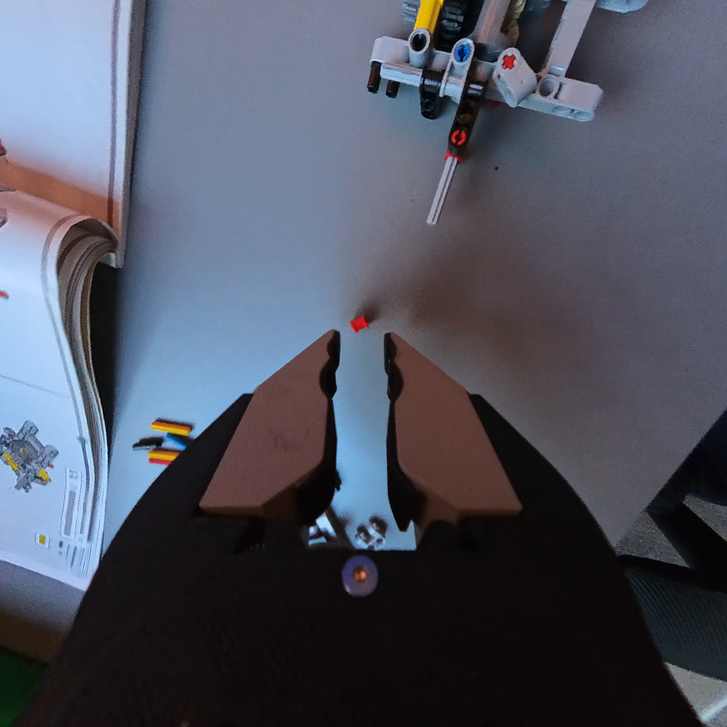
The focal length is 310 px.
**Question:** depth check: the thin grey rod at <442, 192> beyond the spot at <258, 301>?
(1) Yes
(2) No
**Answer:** 2

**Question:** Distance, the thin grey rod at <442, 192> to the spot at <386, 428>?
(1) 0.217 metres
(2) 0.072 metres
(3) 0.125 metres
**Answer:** 3

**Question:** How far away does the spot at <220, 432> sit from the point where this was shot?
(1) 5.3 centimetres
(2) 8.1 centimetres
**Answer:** 2

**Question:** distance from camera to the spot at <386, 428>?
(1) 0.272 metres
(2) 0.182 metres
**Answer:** 2

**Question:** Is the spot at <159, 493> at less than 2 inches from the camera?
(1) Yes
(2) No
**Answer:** 2

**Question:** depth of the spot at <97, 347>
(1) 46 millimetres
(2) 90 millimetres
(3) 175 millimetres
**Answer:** 3

